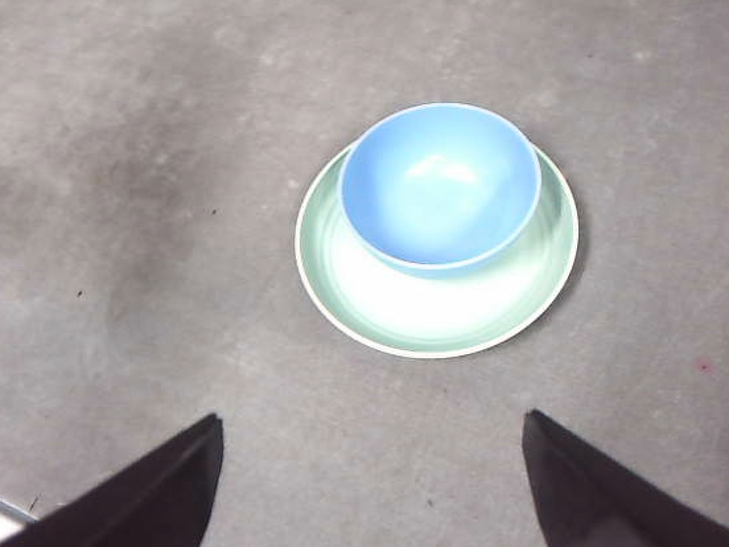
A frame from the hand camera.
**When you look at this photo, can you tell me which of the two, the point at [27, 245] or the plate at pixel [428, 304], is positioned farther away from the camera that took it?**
The point at [27, 245].

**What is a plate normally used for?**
It is normally used for serving and eating food.

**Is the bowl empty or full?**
Empty

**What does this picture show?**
A blue bowl sits on a pale green plate on a grey surface, with two dark gripper fingers at the bottom edge of the view.

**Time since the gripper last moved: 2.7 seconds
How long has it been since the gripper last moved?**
2.7 seconds

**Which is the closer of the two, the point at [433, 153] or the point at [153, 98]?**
The point at [433, 153].

